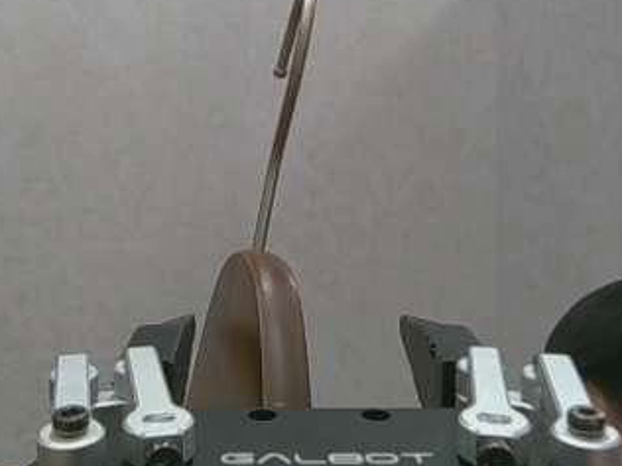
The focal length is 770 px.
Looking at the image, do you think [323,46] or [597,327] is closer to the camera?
[597,327]

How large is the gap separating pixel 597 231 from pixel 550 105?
1.077 ft

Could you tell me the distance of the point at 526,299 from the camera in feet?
5.728

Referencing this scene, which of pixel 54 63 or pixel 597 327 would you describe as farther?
pixel 54 63

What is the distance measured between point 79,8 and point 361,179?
73.6 centimetres

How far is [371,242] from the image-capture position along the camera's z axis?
1767 millimetres

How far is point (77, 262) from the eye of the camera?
1.550 meters

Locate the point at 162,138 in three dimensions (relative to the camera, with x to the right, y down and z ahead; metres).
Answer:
(-0.321, -0.205, 1.640)

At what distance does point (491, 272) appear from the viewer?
1857 millimetres

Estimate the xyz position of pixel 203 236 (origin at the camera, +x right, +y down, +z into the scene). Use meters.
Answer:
(-0.230, 0.006, 1.643)

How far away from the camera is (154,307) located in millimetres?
1590

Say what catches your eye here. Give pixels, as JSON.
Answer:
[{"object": "metal hook", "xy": [282, 109]}, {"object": "brown wooden hanger", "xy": [256, 339]}]

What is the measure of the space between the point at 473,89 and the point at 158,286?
0.911 meters

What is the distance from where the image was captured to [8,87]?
60.86 inches

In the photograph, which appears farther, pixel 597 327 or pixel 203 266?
pixel 203 266

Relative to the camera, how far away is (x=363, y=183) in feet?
5.842

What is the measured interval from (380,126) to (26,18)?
832mm

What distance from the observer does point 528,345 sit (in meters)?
1.722
